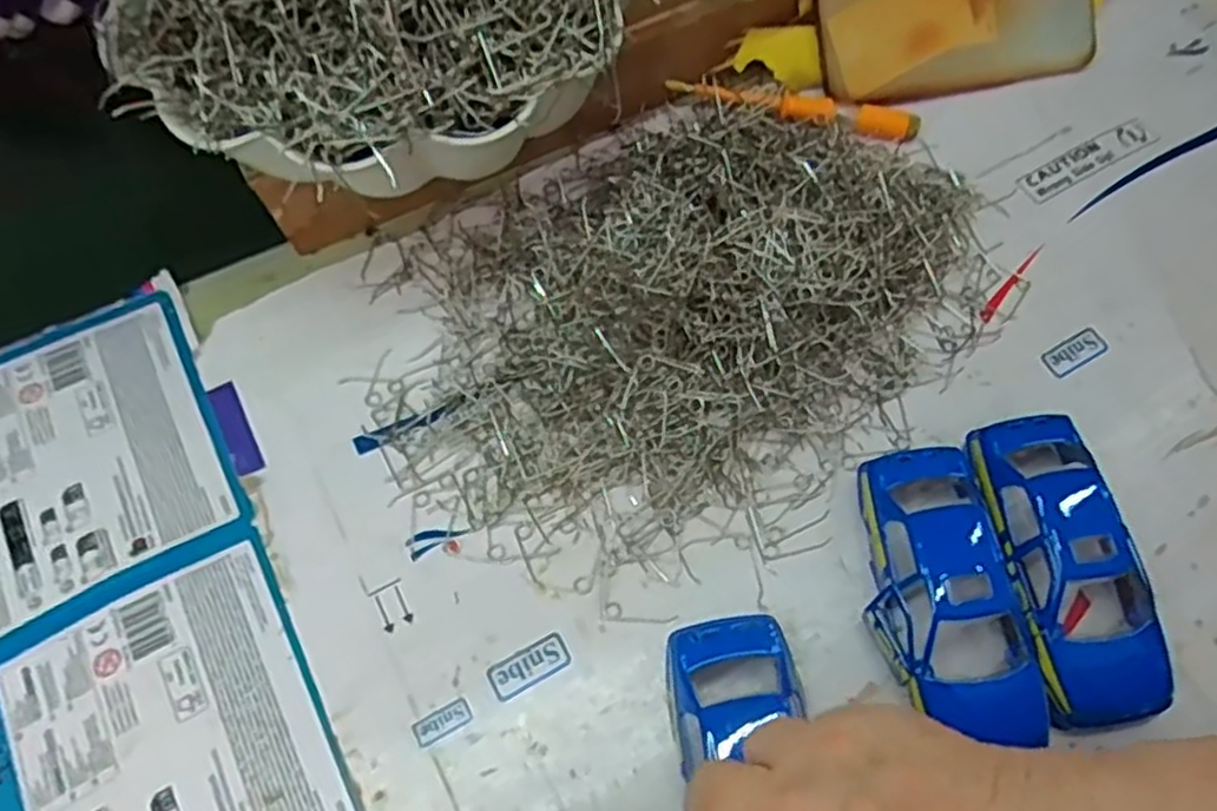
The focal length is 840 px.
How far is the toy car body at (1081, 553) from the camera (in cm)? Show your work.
Endpoints: (1027, 417), (1125, 725)
Actual size ≈ 13.5 cm
Size in the image = √((1125 − 1027)² + (725 − 417)²) = 323 px
Depth = focal length × actual size / size in the image = 840 × 13.5 / 323 = 35.1 cm
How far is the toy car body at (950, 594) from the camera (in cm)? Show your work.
Endpoints: (893, 451), (998, 744)
Actual size ≈ 12.7 cm
Size in the image = √((998 − 893)² + (744 − 451)²) = 311 px
Depth = focal length × actual size / size in the image = 840 × 12.7 / 311 = 34.3 cm
